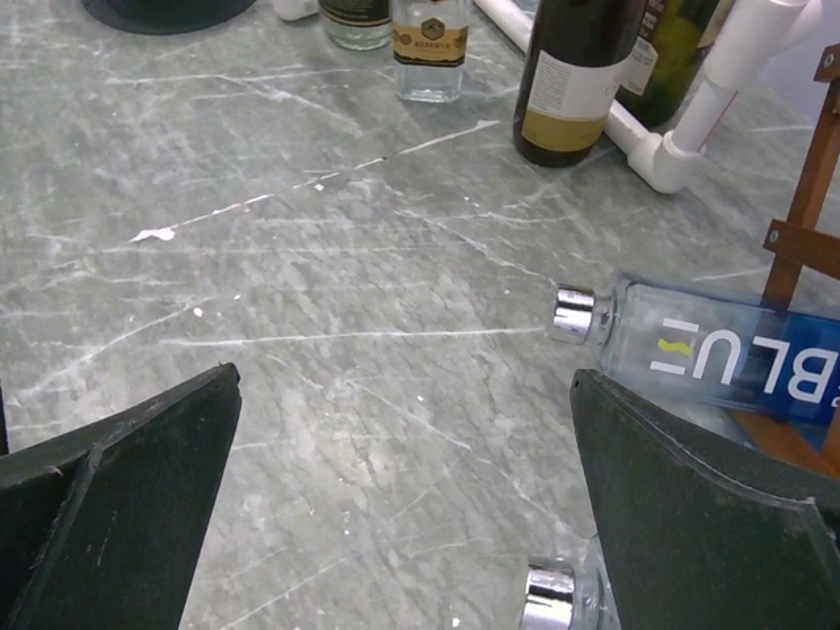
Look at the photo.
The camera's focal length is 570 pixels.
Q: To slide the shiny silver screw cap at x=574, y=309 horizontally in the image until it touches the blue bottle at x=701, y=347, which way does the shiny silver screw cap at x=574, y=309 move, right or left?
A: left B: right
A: B
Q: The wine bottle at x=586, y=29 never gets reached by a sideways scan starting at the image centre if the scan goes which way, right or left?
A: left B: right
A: A
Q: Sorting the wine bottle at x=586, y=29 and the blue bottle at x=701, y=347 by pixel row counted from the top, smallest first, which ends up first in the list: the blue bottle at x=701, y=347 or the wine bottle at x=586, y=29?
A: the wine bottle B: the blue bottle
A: A
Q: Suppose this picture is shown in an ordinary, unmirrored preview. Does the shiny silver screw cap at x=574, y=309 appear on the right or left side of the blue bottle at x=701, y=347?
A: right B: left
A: B
